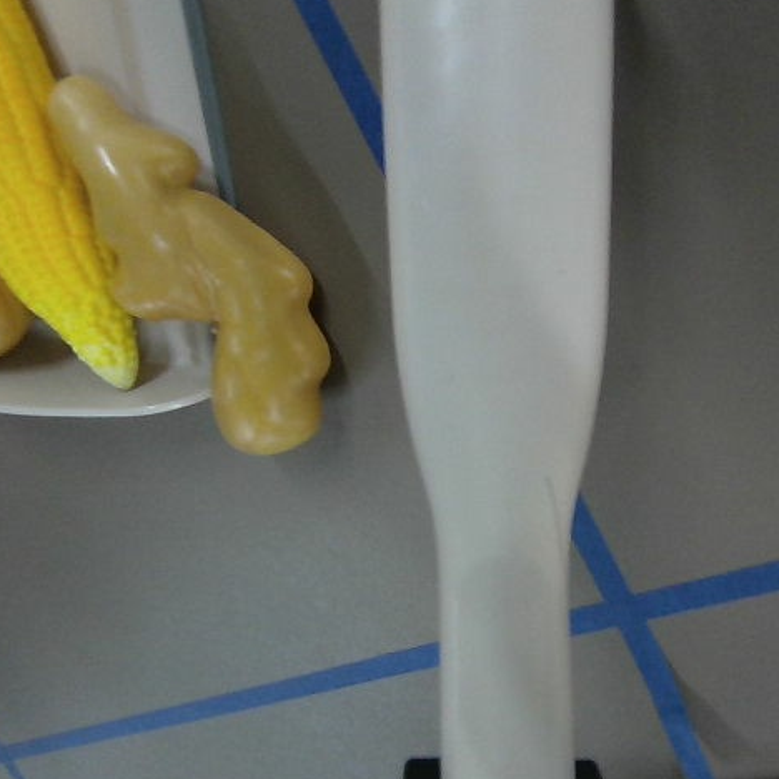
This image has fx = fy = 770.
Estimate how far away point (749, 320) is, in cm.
21.0
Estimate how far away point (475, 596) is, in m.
0.12
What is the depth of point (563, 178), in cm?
11.6
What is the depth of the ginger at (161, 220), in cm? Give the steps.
Actual span ~ 12.8 cm
Edge pixels: (56, 87), (320, 421)
Span in the image = sqrt((320 - 56)**2 + (421 - 87)**2) = 426 px
Distance = focal length * actual span / span in the image = 770 * 12.8 / 426 = 23.1 cm
